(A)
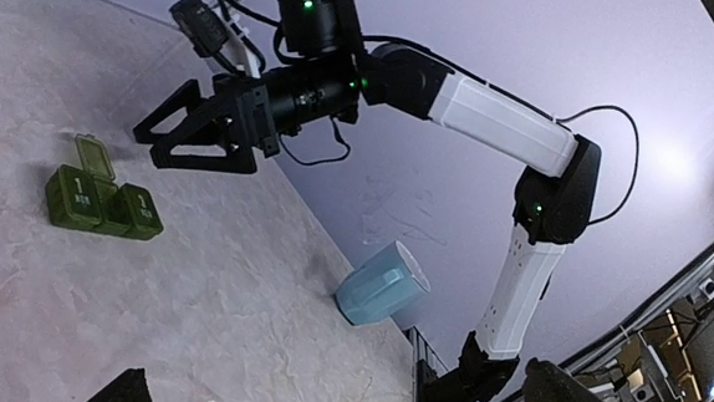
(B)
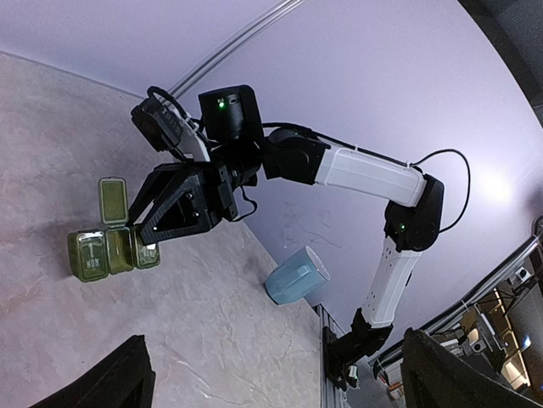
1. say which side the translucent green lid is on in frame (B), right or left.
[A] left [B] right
[A]
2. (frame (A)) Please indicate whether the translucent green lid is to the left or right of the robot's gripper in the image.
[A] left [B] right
[A]
